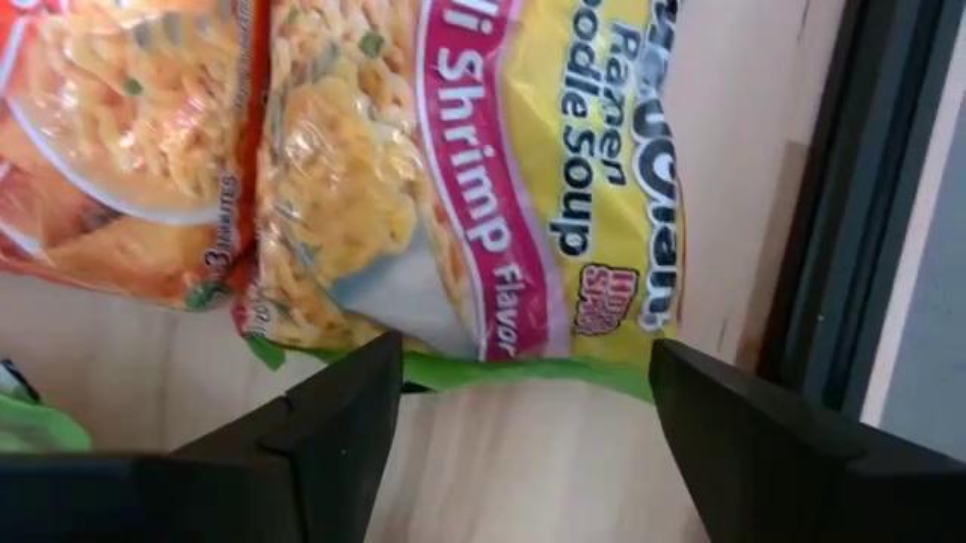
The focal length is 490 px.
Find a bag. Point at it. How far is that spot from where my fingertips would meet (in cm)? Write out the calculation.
Where the fingertips would meet: pixel (530, 357), depth ≈ 10.9 cm
Bag: pixel (471, 220), depth ≈ 10.2 cm
Ahead = object depth − fingertip depth = 10.2 − 10.9 = -0.7 cm
Right of the fingertips ≈ -1.3 cm
Down from the fingertips ≈ -3.0 cm
Total distance = √(ahead² + right² + down²) = √((-0.7)² + (-1.3)² + (-3.0)²) = 3.3 cm
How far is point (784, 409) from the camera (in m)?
0.07
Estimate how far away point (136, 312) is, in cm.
13.5
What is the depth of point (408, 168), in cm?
10.1
